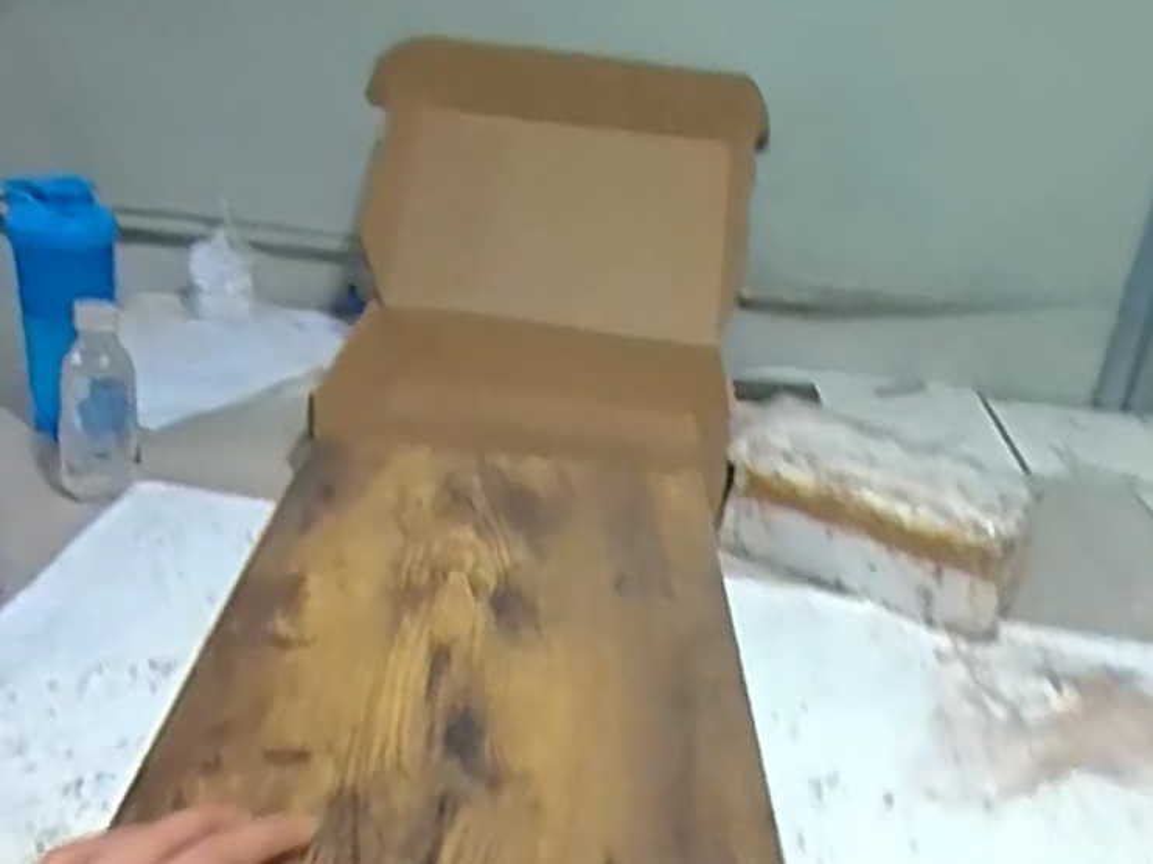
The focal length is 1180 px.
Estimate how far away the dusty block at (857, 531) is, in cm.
95.4
